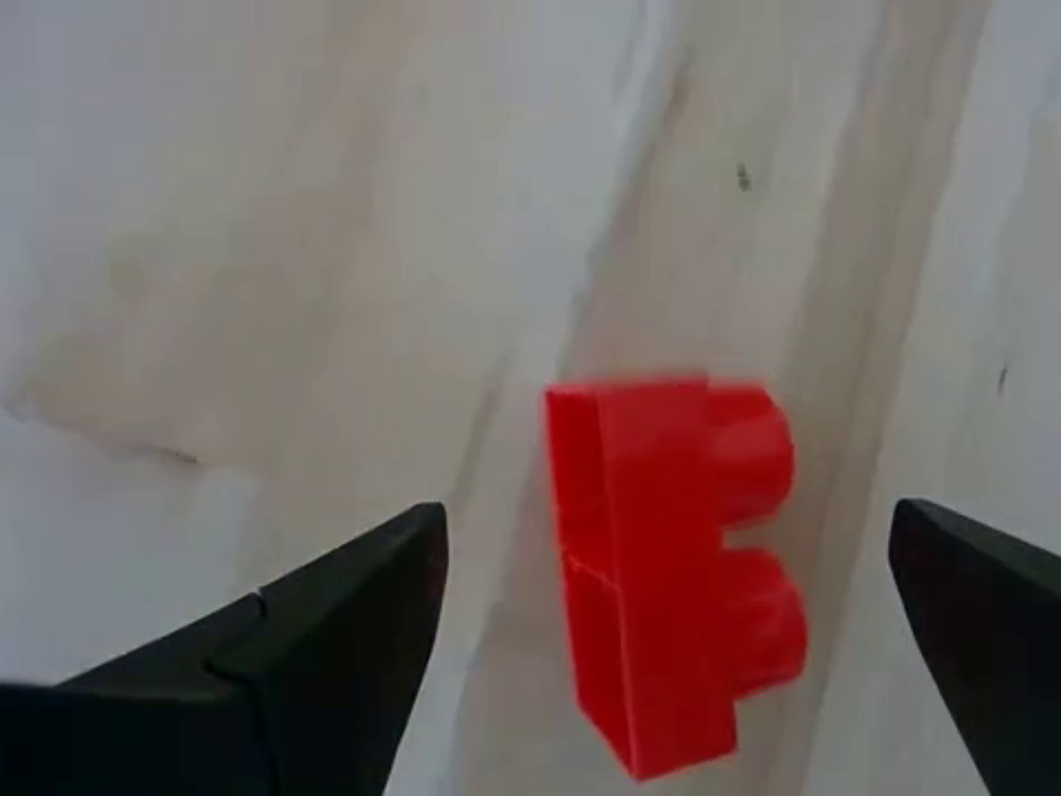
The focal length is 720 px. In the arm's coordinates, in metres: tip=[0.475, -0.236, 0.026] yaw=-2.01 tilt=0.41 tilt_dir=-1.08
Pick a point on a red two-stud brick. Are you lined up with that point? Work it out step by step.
Red two-stud brick: pixel (673, 564)
Going straight down, the gripper lands at: (673, 528)
Offset right in the picture ≈ -0.001 m
Offset up in the picture ≈ -0.006 m
Picture right, in the arm's axes = (cos(yaw), sin(yaw)) = (cos(-2.01), sin(-2.01)) = (-0.425, -0.905)
Picture up, in the arm's axes = (-sin(yaw), cos(yaw)) = (0.905, -0.425)
Move = offset right × picture right + offset up × picture up = -0.001 × (-0.425, -0.905) + (-0.006) × (0.905, -0.425) = (-0.005, 0.003) m
New position = tip + move = (0.475, -0.236) + (-0.005, 0.003) = (0.470, -0.233) m
Length of the move = √((-0.005)² + 0.003²) = 0.006 m
Lined up (within 0.02 m)? 0.006 < 0.02, so yes
